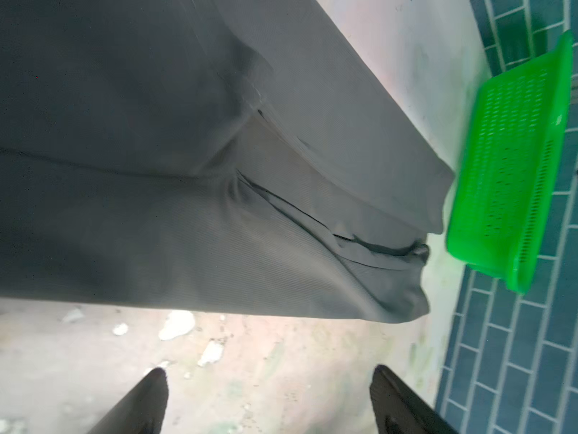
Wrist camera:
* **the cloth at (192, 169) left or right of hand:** left
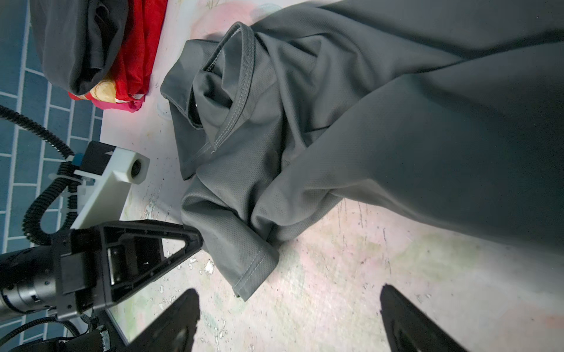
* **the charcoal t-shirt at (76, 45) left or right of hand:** left
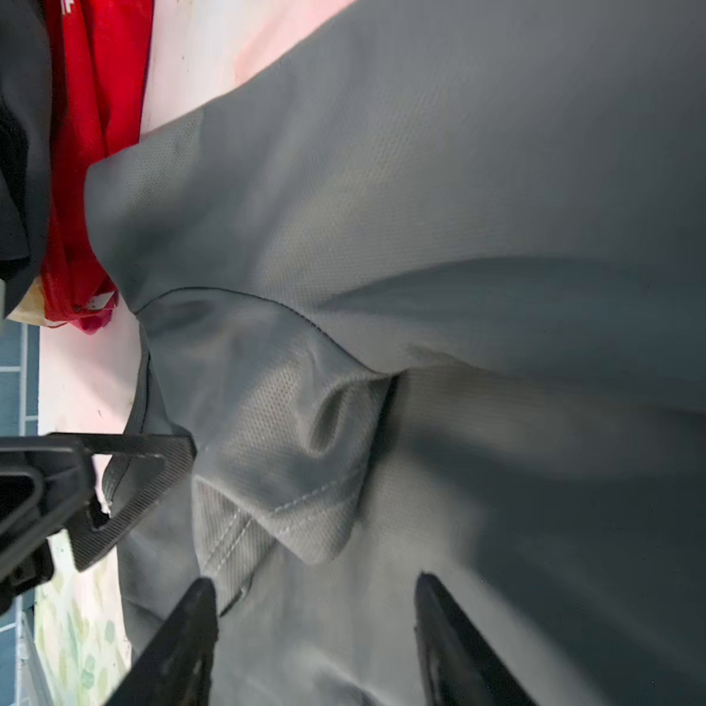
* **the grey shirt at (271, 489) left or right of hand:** left
